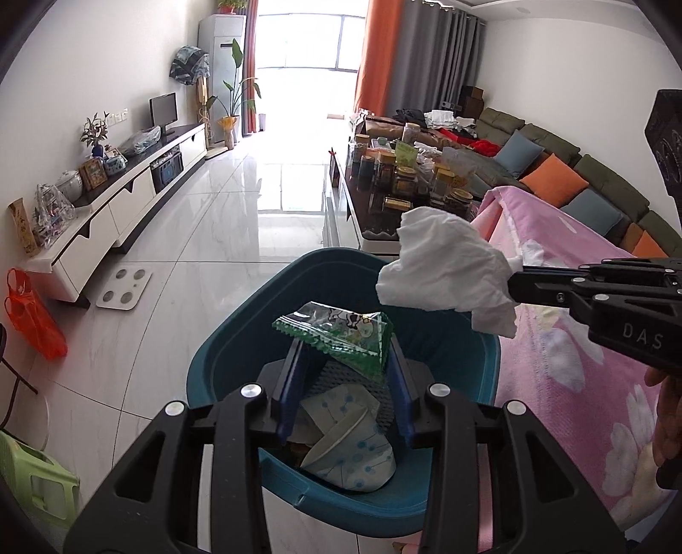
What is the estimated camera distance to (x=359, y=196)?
97.2 centimetres

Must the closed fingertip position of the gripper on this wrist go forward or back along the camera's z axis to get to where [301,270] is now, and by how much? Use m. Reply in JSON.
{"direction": "forward", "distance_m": 0.101}

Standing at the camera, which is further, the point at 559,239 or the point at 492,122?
the point at 492,122

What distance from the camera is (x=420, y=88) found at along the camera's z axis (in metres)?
2.80

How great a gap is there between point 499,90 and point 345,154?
269.6 cm

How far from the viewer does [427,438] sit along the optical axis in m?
0.06

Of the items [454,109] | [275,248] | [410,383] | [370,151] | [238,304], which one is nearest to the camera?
[410,383]

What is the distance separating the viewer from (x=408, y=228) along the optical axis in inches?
5.56

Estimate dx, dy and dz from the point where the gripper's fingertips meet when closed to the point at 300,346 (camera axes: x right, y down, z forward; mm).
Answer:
(-18, -6, -27)

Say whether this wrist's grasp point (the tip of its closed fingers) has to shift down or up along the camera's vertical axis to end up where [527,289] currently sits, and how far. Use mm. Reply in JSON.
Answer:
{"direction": "up", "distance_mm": 26}

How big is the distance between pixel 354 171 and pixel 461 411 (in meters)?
1.27

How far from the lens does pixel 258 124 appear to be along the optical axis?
318.5 centimetres

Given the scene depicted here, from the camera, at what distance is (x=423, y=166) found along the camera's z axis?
982mm

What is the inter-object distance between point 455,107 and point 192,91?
10.635ft

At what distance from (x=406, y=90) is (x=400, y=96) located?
0.486 feet

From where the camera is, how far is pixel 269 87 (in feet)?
10.59

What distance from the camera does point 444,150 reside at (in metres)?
0.98

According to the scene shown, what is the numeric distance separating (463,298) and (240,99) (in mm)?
3491

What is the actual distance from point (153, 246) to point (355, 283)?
148.8 cm

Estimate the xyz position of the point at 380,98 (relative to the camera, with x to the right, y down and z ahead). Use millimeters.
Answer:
(484, -2343, 2891)

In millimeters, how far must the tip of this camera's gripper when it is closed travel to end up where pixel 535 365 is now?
132

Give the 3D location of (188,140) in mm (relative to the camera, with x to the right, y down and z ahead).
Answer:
(-1376, -1188, 1787)

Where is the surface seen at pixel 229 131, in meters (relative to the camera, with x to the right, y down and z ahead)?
(-1.314, -1.640, 2.473)

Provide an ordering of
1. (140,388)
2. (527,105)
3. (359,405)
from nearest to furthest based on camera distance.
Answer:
(359,405), (140,388), (527,105)

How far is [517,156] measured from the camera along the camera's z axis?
1711 millimetres

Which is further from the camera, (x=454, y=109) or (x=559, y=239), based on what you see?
(x=454, y=109)

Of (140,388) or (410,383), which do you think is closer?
(410,383)
